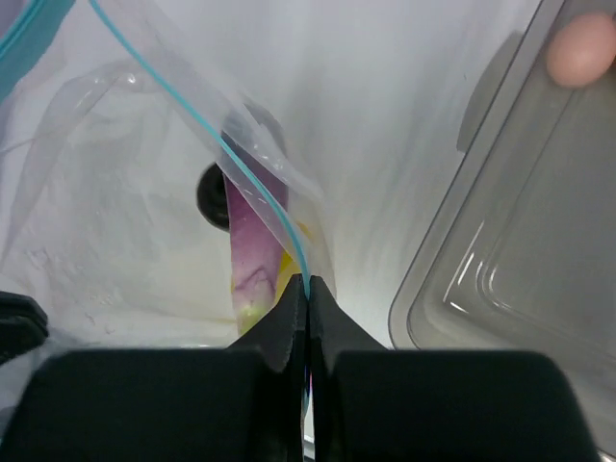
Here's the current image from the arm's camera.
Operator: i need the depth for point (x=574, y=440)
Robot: 0.029 meters
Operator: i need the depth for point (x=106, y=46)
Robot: 0.464 meters
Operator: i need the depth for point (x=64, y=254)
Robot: 0.471 meters
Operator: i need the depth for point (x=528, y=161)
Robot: 0.340 meters
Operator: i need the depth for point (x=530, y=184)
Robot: 0.340 meters
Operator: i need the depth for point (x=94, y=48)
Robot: 0.466 meters
